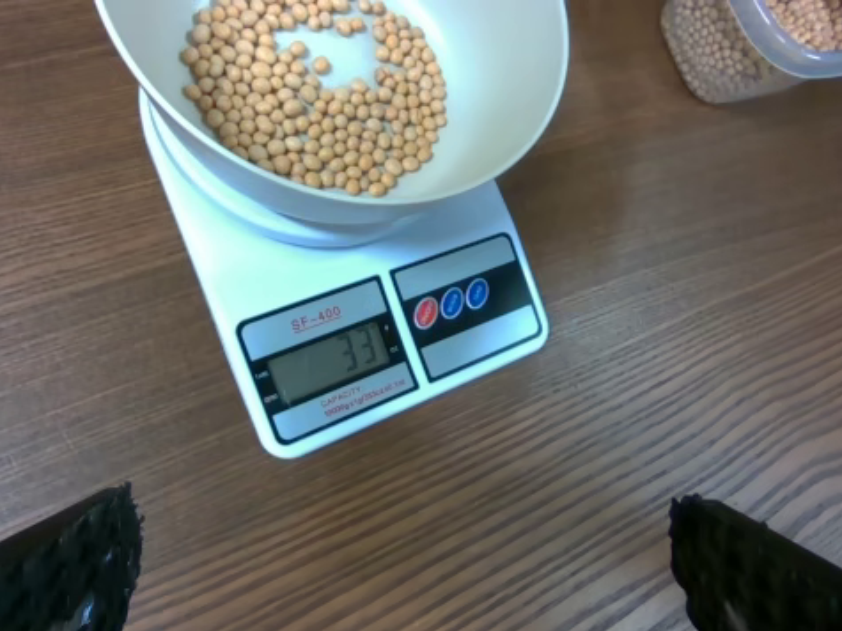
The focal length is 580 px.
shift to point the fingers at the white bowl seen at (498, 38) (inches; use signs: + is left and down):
(-1.4, -2.9)
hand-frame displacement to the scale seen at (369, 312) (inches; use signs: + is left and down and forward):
(0.9, 1.6, 6.5)
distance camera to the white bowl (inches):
9.9
